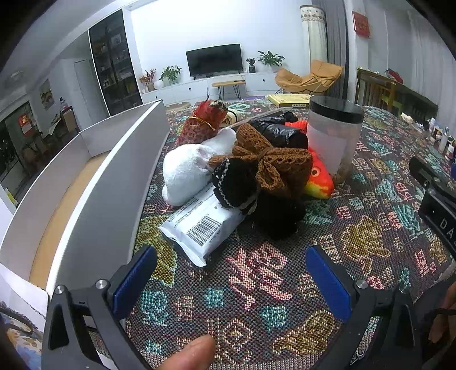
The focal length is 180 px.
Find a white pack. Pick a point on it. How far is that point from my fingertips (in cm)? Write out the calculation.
Where the fingertips would meet: pixel (229, 241), depth ≈ 13.1 cm
White pack: pixel (201, 224), depth ≈ 18.8 cm
Forward = object depth - fingertip depth = 18.8 - 13.1 = 5.7 cm
Right of the fingertips ≈ -3.1 cm
Down from the fingertips ≈ -0.4 cm
Distance = sqrt(forward^2 + right^2 + down^2) = sqrt(5.7^2 + (-3.1)^2 + (-0.4)^2) = 6.5 cm
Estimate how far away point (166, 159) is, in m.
0.218
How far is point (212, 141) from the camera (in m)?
0.254
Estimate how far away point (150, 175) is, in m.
0.302
